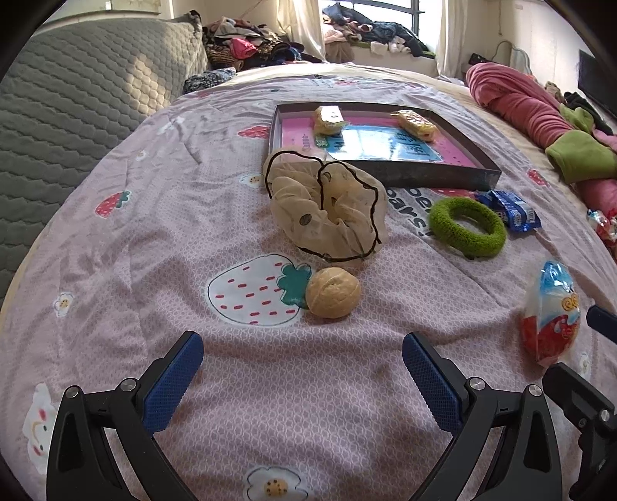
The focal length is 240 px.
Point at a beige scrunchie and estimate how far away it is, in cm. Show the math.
Pixel: (328, 204)
Opposite edges: (270, 205), (386, 205)
Span in the image = 386 − 270 = 116 px
Physical span ≈ 8.5 cm
Distance = focal length × physical span / span in the image = 240 × 8.5 / 116 = 17.6 cm
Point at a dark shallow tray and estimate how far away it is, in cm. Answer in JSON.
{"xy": [435, 175], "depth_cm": 22.9}
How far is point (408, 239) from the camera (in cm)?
18.4
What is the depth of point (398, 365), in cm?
12.2
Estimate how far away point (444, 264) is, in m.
0.165
